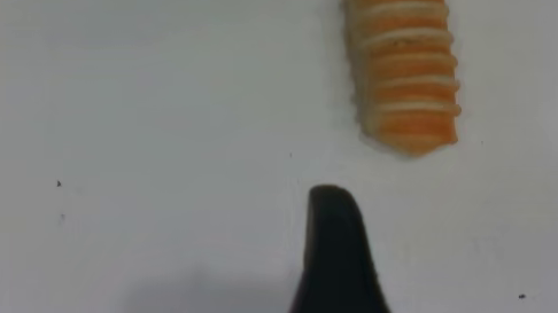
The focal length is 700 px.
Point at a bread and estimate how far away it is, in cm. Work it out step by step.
Location: (401, 42)
Endpoints: (347, 53), (451, 36)
Size in the image = √((451 − 347)² + (53 − 36)²) = 105 px
True size ≈ 6.7 cm
Depth = focal length × true size ÷ size in the image = 700 × 6.7 ÷ 105 = 44.7 cm
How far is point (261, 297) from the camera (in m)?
0.439
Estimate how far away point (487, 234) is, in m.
0.445
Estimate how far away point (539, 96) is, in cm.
46.9
